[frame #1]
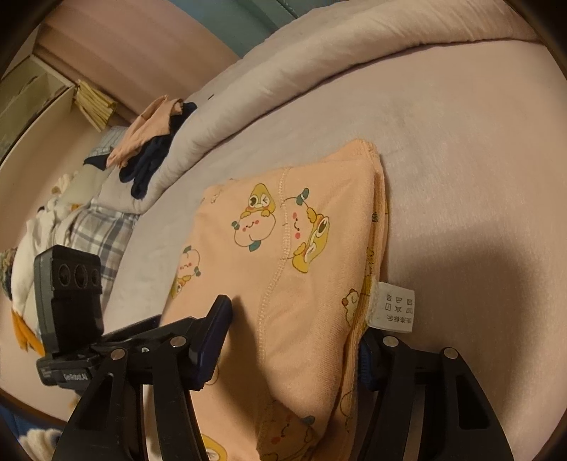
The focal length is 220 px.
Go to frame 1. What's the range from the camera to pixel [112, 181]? about 0.644 metres
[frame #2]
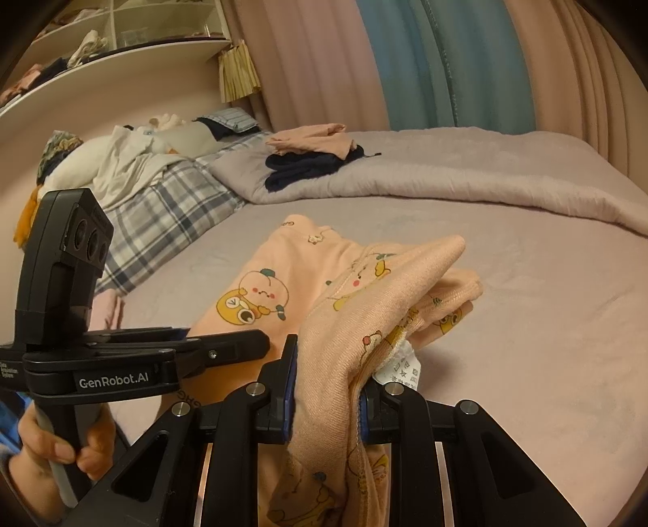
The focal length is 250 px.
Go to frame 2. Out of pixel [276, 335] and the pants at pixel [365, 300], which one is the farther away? pixel [276, 335]
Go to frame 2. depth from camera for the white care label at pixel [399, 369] about 0.104 metres
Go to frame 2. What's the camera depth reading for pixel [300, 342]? about 0.106 metres
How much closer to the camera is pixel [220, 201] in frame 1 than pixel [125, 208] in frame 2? 0.399 metres
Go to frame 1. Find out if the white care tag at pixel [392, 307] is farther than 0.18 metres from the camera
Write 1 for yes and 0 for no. 0
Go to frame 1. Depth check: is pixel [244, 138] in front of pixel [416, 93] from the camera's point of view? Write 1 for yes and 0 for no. 0
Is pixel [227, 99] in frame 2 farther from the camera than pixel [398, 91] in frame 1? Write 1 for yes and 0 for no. 1
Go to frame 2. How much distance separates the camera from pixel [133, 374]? about 0.071 metres
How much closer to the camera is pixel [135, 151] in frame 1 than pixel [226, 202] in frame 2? 0.349 metres
